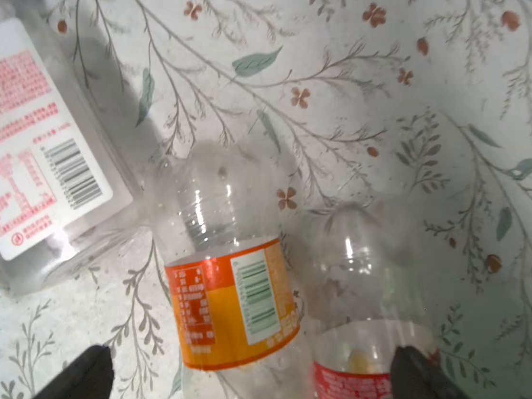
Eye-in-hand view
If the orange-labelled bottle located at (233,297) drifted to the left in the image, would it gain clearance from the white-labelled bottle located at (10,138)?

no

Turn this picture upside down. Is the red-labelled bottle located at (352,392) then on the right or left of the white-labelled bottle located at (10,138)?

left

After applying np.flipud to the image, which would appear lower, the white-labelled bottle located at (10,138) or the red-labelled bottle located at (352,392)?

the white-labelled bottle

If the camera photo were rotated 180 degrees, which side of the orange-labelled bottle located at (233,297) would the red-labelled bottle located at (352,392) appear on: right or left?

left

